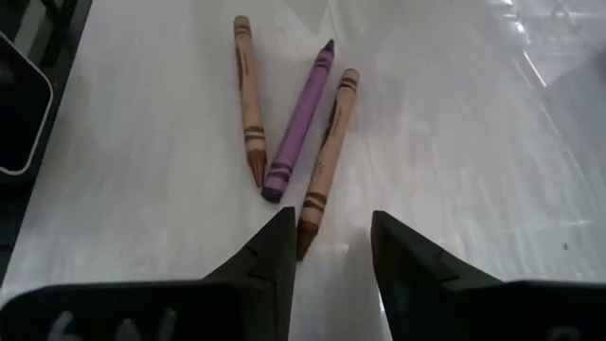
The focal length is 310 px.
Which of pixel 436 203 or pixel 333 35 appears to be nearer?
pixel 436 203

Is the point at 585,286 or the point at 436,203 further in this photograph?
the point at 436,203

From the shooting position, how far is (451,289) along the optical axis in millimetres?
57

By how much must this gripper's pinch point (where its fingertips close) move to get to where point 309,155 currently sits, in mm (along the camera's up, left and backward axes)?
(26, 9, -20)

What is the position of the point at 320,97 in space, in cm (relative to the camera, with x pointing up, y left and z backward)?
(3.5, -0.6, -14.2)

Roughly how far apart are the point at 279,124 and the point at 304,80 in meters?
0.031

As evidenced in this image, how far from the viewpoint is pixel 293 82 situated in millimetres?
151

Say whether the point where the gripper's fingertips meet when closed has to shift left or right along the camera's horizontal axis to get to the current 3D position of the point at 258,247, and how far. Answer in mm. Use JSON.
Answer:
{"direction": "left", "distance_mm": 22}

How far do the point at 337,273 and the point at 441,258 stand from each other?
4.7 centimetres

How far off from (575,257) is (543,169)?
42mm

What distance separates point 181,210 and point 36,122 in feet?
0.205

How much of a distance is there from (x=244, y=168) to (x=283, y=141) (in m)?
0.019

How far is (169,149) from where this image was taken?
0.125 m

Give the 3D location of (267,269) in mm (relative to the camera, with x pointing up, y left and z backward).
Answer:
(-20, 8, -63)

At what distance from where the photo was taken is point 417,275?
2.76 inches

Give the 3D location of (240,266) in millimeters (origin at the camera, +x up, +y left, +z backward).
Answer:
(-20, 14, -64)

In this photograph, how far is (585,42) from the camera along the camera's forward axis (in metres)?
0.198

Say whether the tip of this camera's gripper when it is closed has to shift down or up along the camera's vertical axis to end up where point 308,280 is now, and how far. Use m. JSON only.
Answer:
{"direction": "down", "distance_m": 0.019}

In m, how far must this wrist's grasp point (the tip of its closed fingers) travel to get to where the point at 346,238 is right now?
0.010

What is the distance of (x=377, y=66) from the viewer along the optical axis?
164 millimetres

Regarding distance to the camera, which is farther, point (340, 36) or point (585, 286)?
point (340, 36)

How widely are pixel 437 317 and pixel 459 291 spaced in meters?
0.011

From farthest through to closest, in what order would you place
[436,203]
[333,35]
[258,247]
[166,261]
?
[333,35] → [436,203] → [166,261] → [258,247]

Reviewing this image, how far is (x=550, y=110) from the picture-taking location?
6.41 inches

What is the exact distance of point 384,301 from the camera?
90mm

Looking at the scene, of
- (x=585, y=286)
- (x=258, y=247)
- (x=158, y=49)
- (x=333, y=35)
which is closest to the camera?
(x=585, y=286)

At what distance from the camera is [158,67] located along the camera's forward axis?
0.146 metres
